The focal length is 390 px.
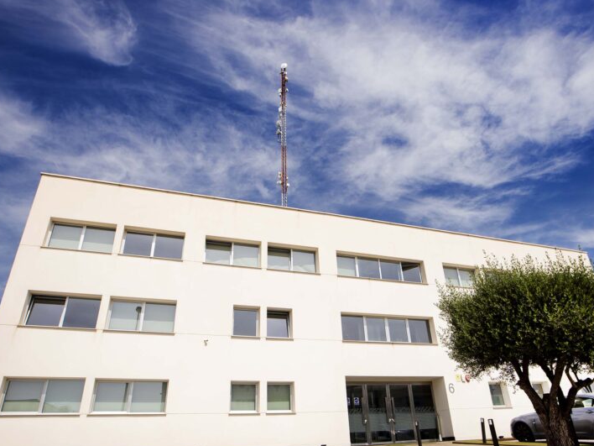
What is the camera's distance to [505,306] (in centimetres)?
1000

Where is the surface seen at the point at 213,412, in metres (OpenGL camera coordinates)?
(-3.25, -7.47, -15.03)

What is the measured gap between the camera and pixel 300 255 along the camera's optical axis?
64.9 feet

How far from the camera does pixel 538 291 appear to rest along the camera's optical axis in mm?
9652

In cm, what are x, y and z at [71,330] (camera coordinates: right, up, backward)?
(-856, -414, -1507)

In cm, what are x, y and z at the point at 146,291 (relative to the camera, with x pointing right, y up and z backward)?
(-627, -289, -1649)

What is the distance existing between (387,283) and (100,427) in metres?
13.8

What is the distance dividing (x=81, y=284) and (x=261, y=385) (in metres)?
8.35

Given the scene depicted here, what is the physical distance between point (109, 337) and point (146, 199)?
637 centimetres

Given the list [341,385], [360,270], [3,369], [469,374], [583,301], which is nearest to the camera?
[583,301]

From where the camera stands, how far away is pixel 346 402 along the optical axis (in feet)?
55.0

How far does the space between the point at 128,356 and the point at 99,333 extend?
4.70 feet

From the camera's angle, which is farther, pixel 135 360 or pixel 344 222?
pixel 344 222

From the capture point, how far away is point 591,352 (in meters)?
9.11

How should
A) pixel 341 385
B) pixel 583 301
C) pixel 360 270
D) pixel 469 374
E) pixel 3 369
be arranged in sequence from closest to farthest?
pixel 583 301
pixel 469 374
pixel 3 369
pixel 341 385
pixel 360 270

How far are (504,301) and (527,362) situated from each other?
1694 millimetres

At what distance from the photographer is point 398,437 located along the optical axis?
17.5 meters

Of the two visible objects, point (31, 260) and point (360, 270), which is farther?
point (360, 270)

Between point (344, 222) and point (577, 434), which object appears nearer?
point (577, 434)

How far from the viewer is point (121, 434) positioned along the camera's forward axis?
13976mm

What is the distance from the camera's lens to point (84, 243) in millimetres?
17121

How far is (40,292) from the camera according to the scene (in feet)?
51.3

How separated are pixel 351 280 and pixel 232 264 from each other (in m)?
5.94
